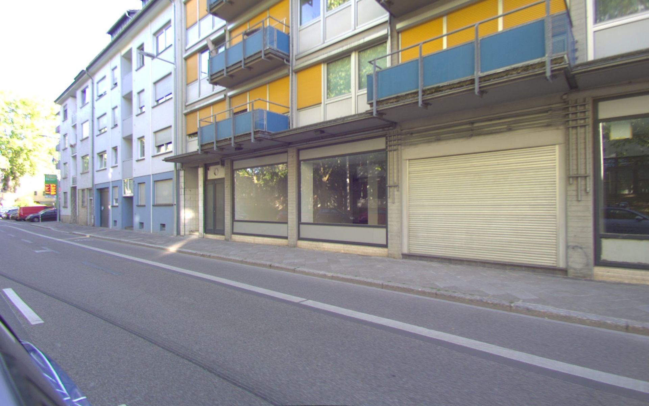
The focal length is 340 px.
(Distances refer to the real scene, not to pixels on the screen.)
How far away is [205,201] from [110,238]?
6929 mm

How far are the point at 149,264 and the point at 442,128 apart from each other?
8871 mm

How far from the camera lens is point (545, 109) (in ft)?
22.1

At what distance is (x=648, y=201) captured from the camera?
1588 cm

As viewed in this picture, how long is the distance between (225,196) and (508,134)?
35.9 feet

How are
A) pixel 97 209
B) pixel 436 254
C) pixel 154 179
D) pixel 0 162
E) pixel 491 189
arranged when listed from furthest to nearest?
pixel 0 162
pixel 97 209
pixel 154 179
pixel 436 254
pixel 491 189

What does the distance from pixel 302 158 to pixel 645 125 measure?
8.57m

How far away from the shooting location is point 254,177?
15.3 meters

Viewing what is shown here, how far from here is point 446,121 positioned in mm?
8167

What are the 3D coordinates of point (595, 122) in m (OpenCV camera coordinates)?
(5.17, -1.44, 6.33)

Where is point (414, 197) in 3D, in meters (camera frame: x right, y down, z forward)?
(2.49, -0.12, 8.80)

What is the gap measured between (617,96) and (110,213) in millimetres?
27824

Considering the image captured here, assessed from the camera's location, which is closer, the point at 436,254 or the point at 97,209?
the point at 436,254

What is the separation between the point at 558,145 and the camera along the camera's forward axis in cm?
675

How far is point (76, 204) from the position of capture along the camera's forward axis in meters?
32.8

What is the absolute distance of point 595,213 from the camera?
6.28 metres

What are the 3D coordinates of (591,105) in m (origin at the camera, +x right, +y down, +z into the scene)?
(5.11, -1.77, 6.33)

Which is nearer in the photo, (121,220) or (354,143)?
(354,143)

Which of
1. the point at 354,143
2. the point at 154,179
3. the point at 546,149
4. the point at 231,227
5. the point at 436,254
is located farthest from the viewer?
the point at 154,179

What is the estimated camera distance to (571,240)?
6.57m

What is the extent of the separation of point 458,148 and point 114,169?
2411 centimetres

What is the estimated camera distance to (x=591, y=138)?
6.30 m
